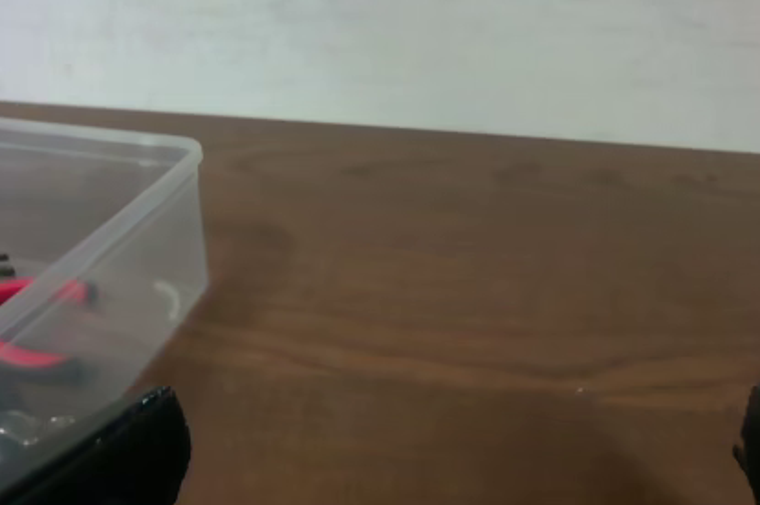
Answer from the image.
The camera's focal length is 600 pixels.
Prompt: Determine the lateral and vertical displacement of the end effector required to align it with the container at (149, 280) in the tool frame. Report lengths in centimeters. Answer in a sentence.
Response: The alignment correction needed for the container at (149, 280) in the gripper frame is 15.7 cm left and 8.6 cm down.

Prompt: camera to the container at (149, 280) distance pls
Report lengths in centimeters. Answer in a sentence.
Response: The container at (149, 280) appears at a camera distance of 30.4 cm.

